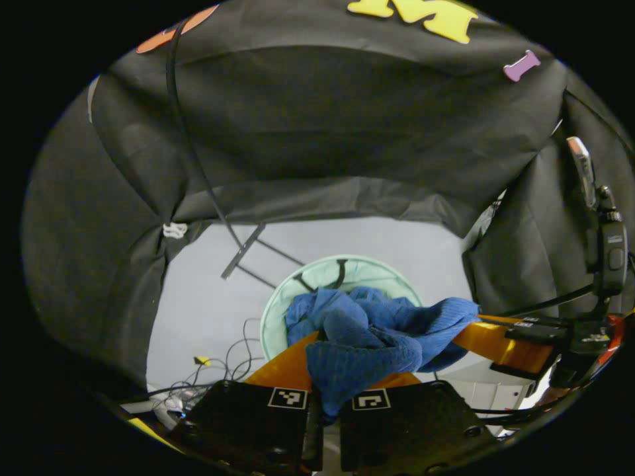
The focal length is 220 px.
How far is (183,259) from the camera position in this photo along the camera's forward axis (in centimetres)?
94.2

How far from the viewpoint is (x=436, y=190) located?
776 mm

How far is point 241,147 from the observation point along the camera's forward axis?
62.9 centimetres

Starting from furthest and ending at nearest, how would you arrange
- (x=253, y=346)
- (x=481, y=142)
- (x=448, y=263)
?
(x=448, y=263) → (x=253, y=346) → (x=481, y=142)

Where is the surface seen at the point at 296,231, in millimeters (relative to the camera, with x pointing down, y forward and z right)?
(-39, 1048, -108)

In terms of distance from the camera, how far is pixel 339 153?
679 mm

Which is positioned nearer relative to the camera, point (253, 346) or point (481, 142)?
point (481, 142)

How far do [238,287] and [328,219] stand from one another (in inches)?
22.97

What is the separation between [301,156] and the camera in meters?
0.69

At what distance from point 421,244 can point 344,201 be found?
49.1 cm

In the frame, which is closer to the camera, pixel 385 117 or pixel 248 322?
pixel 385 117

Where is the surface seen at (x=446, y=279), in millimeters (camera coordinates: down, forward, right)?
(247, 920, 660)

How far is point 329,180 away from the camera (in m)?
0.84

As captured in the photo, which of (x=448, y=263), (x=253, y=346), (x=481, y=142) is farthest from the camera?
(x=448, y=263)

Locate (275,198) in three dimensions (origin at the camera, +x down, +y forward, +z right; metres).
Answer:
(-0.197, 0.895, -0.185)

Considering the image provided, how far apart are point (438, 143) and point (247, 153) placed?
65.4 cm

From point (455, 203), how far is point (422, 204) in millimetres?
169

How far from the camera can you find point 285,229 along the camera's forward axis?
1.05 m

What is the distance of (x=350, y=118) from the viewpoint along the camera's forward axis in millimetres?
541

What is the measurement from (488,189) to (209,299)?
1337mm

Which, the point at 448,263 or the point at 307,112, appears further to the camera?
the point at 448,263

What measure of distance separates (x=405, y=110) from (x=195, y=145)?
2.323ft

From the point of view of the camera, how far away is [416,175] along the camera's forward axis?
2.372 ft
